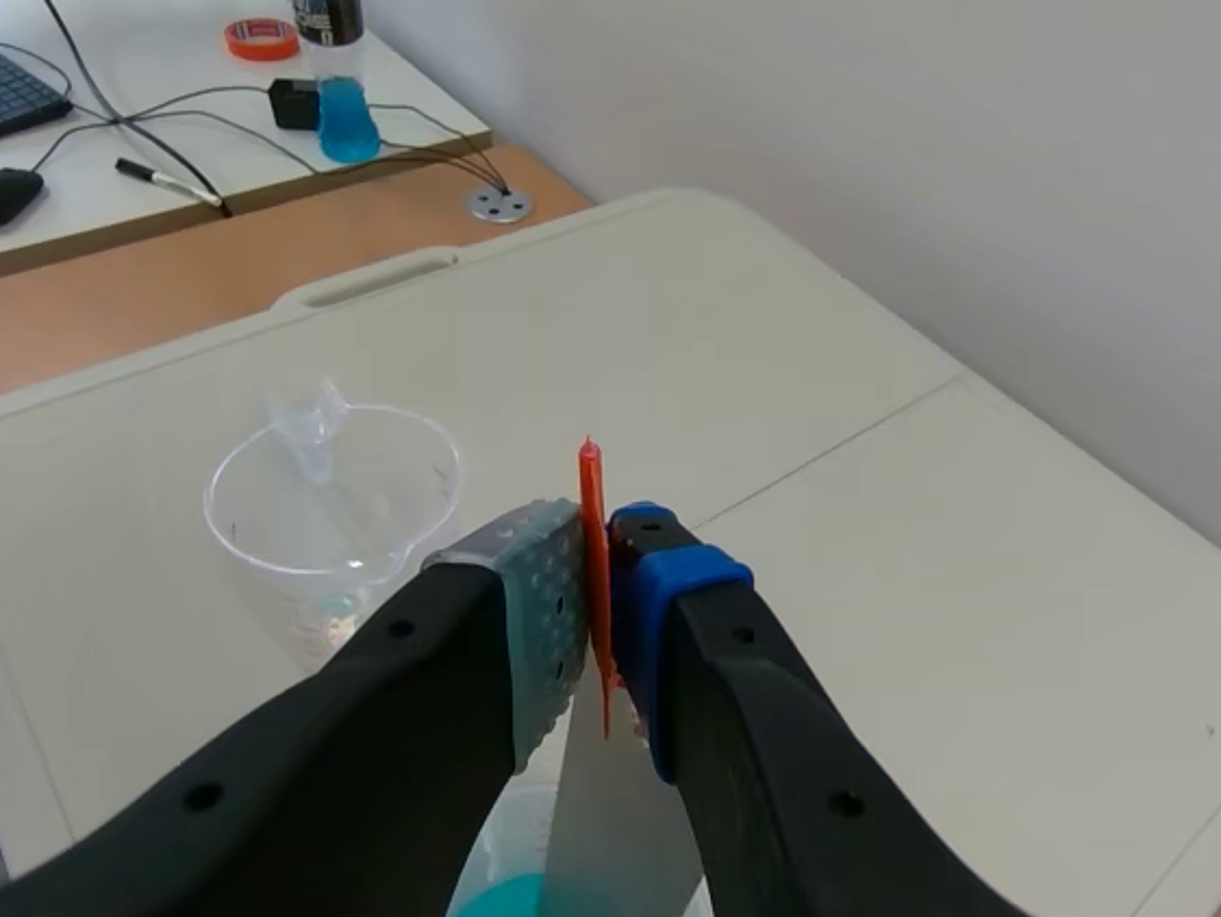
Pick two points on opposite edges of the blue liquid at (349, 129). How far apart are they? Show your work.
Actual size ≈ 8.9 cm
Endpoints: (349, 79), (349, 161)
Apparent size = 161 - 79 = 82 px
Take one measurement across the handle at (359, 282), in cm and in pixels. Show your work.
Actual size ≈ 12.6 cm
Endpoints: (272, 310), (455, 252)
Apparent size = √((455 - 272)² + (310 - 252)²) = 192 px
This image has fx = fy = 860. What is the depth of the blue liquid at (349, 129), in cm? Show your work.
Depth = focal length × actual size / apparent size = 860 × 8.9 / 82 = 93.3 cm
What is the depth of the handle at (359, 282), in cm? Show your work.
Depth = focal length × actual size / apparent size = 860 × 12.6 / 192 = 56.4 cm
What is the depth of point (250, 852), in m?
0.061
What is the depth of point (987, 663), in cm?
41.6
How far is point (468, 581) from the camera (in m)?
0.099
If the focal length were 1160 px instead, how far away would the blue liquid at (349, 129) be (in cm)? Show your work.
Depth = focal length × actual size / apparent size = 1160 × 8.9 / 82 = 125.9 cm
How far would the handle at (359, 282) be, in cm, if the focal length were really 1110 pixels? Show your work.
Depth = focal length × actual size / apparent size = 1110 × 12.6 / 192 = 72.8 cm
